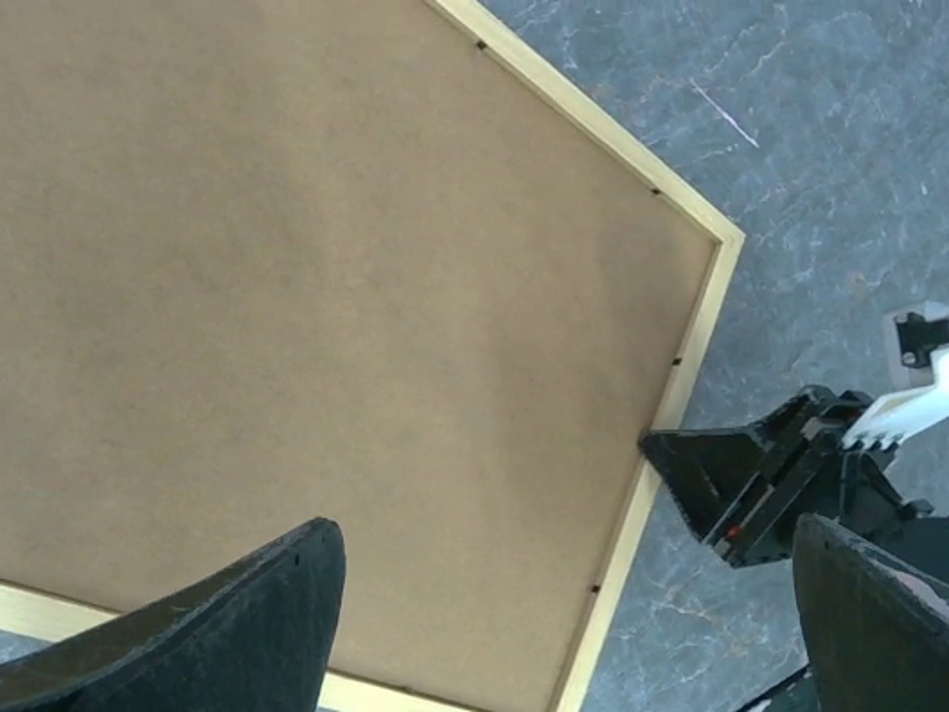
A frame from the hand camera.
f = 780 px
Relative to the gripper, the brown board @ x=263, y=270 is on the left.
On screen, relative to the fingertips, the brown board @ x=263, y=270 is higher.
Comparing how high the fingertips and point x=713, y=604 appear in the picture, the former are higher.
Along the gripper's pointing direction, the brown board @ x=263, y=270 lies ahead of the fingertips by 193 millimeters.
